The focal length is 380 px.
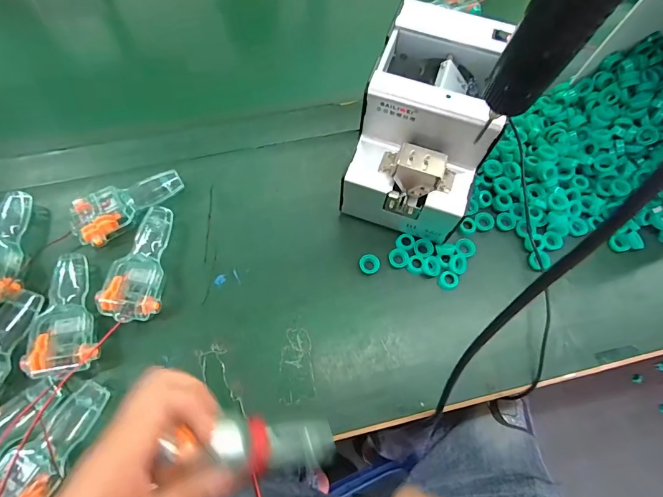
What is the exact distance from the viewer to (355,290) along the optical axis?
0.412 meters

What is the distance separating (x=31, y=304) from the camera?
0.381 meters

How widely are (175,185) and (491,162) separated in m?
0.387

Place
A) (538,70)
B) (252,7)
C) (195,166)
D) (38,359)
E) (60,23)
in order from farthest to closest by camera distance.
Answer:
(252,7), (60,23), (195,166), (38,359), (538,70)

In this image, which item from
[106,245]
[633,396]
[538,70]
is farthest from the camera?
[633,396]

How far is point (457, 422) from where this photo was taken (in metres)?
0.566

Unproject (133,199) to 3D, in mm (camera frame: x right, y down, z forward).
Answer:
(-225, -56, 429)

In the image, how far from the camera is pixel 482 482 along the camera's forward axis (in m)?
0.489

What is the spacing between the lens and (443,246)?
430 mm

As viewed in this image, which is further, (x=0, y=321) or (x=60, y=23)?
(x=60, y=23)

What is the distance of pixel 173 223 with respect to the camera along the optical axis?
17.05 inches

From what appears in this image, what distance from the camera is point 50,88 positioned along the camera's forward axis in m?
1.187

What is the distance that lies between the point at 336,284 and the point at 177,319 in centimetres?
17.2

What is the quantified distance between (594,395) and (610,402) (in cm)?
3.7

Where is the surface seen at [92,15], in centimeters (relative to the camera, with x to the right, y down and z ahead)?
(-73.2, -71.5, 115.5)

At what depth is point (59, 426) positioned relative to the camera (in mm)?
332

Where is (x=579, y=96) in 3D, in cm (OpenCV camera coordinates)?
(32.3, -19.8, 49.0)

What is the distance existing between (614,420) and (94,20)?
1928 millimetres

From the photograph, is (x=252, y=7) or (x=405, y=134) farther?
(x=252, y=7)

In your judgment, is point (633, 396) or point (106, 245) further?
point (633, 396)

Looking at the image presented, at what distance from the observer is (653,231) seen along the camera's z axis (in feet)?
1.445

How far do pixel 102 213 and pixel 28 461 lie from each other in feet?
0.789

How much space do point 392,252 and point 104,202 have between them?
327 mm
